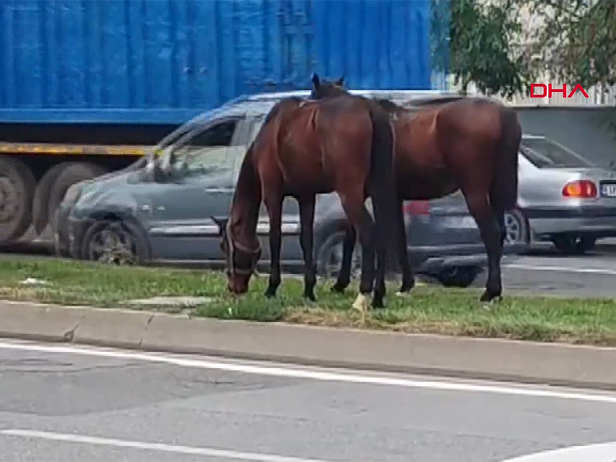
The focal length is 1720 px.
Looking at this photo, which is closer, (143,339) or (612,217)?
(143,339)

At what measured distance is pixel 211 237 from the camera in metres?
16.1

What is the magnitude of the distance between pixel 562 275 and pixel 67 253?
5.20 metres

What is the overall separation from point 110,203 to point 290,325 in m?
5.34

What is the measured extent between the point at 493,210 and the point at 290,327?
236 centimetres

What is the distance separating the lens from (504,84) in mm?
26321

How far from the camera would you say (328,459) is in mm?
8196

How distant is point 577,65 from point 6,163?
9.30 meters

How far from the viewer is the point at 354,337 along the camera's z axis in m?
11.2

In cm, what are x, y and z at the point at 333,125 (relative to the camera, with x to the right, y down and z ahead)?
(19, -76, 1240)

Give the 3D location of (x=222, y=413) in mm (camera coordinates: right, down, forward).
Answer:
(-467, 1002, 9450)

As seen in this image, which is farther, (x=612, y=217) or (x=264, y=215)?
(x=612, y=217)

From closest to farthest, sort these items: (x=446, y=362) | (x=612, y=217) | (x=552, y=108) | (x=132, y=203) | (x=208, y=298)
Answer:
(x=446, y=362) < (x=208, y=298) < (x=132, y=203) < (x=612, y=217) < (x=552, y=108)

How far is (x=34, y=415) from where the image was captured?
9418 millimetres

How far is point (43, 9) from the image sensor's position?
19493mm

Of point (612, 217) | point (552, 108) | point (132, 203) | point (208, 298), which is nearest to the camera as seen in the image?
point (208, 298)

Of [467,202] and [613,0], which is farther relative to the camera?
[613,0]

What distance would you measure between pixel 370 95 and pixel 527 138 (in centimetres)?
644

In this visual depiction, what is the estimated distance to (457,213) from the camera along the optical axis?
48.9ft

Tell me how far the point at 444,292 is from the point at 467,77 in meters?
12.9

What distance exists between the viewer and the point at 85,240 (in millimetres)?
16890

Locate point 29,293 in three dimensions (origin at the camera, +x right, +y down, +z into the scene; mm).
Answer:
(-2156, 484, 13304)

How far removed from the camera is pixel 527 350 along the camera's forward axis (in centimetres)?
1066
